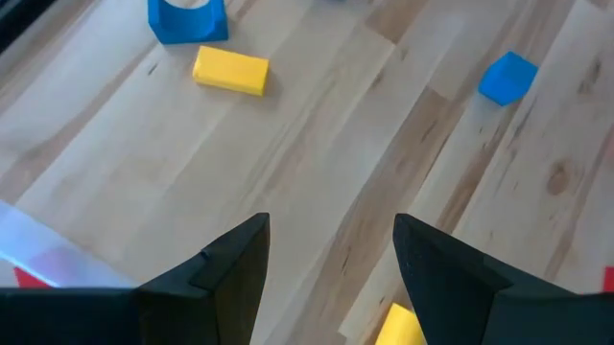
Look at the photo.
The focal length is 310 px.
fingertips to the yellow block at (233, 71): 204 mm
